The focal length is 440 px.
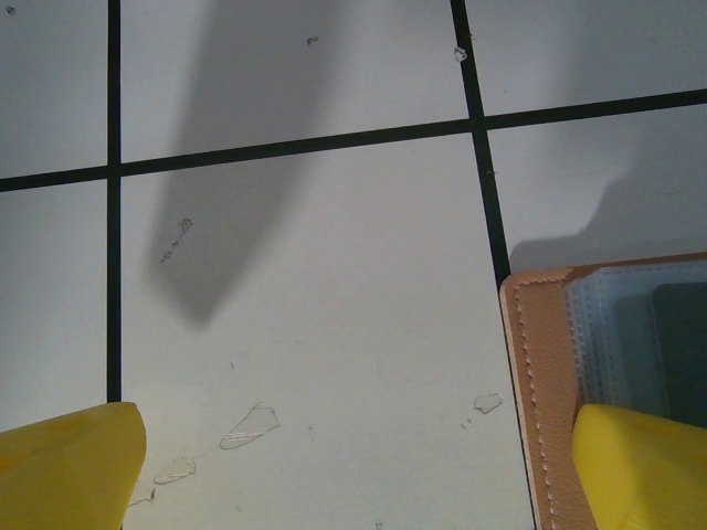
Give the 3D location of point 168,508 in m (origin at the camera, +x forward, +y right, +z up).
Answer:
(0.104, -0.044, -0.058)

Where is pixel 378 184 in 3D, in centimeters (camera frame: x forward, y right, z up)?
(11.3, 0.7, 2.1)

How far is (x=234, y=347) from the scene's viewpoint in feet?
0.358

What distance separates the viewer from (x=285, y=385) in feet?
0.349

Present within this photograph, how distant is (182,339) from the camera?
0.110m

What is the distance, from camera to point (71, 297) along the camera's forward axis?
0.115 meters

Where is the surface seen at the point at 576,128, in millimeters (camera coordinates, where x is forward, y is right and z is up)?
(112, 58, 36)

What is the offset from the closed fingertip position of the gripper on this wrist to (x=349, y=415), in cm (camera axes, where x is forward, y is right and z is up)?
(1.0, -0.2, -0.1)

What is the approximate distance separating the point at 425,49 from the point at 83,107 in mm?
98

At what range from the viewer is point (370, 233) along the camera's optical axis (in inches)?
4.39

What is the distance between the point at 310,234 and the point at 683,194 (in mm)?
93

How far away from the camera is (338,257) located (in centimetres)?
11.1

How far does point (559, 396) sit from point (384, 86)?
8.9cm

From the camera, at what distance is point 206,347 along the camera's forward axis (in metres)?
0.110

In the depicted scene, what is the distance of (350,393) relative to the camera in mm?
105

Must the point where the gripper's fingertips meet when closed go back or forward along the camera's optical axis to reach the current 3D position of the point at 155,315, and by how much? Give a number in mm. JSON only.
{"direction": "forward", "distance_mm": 18}

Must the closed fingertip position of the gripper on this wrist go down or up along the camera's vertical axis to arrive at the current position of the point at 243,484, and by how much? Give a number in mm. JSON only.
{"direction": "down", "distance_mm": 17}

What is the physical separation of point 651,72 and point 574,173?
0.115 ft

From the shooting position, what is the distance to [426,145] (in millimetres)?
114

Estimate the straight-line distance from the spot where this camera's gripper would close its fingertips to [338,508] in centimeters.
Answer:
2.3

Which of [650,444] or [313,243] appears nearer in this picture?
[650,444]

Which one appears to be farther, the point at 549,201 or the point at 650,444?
the point at 549,201

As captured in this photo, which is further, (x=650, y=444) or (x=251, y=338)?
(x=251, y=338)

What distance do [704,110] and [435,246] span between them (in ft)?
0.252

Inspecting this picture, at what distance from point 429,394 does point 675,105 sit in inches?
3.83
